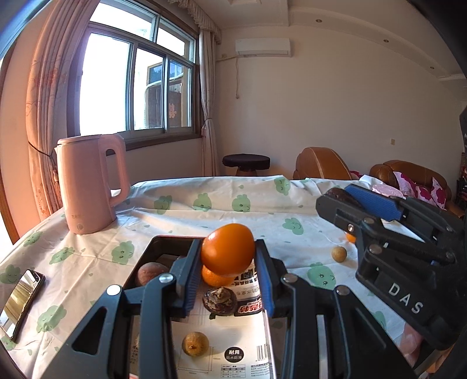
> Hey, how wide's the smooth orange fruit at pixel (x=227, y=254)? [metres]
approximately 0.034 m
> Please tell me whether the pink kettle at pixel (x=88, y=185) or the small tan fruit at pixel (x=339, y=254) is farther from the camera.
the pink kettle
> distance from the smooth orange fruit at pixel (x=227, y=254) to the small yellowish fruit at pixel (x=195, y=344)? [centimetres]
approximately 10.6 cm
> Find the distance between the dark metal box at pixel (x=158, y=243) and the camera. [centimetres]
approximately 25.0 cm
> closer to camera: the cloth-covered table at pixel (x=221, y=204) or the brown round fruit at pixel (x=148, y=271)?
the brown round fruit
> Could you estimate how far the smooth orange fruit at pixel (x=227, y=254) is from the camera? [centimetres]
approximately 10.0 cm
